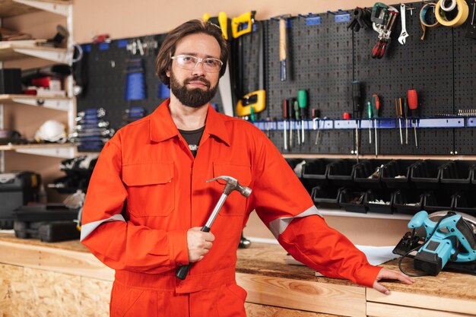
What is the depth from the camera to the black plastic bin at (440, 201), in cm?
282.8
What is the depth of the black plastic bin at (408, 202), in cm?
290.0
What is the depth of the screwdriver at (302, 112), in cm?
342.2
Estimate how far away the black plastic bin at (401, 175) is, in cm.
294.5
